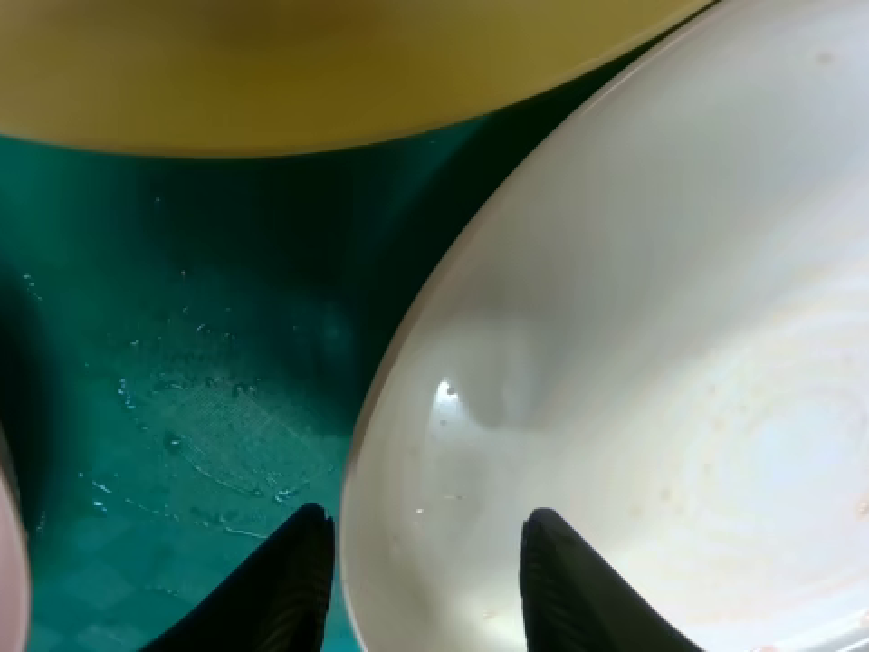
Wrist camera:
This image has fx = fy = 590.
> Is the wet tray located at [172, 310] to the right of the fingers? Write 1 for yes and 0 for no.
0
> Please determine whether the lime-green plate located at [299, 73] exceeds 40 mm in straight-line distance from the gripper's fingertips. Write 1 for yes and 0 for no.
1
> What vertical direction in the picture is the lime-green plate located at [299, 73] from the wet tray located at [172, 310], up or down?
up
